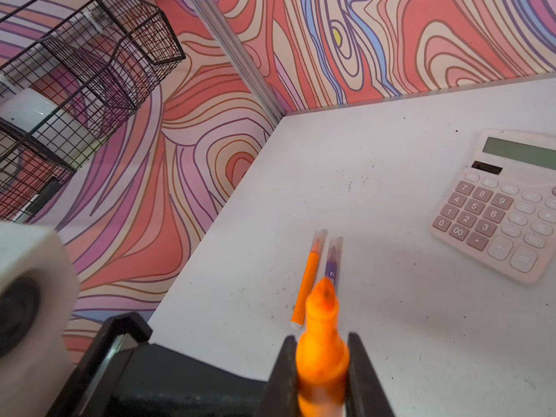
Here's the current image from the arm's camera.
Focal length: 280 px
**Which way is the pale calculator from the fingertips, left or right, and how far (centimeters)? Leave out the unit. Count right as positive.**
21.0

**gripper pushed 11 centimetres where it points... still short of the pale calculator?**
Yes

